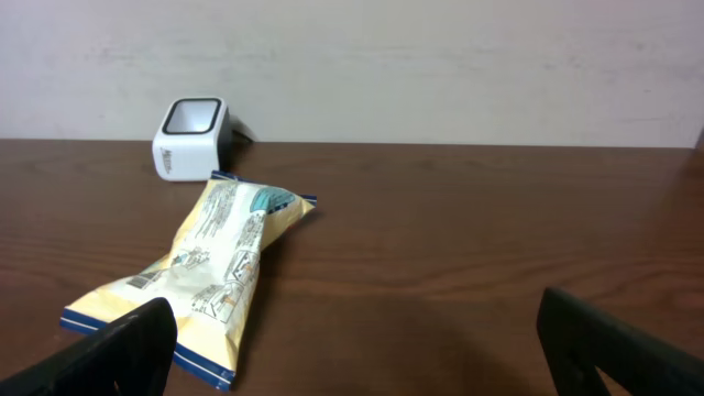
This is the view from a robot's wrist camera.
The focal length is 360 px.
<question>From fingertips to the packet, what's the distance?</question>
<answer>Around 22.2 centimeters to the packet.</answer>
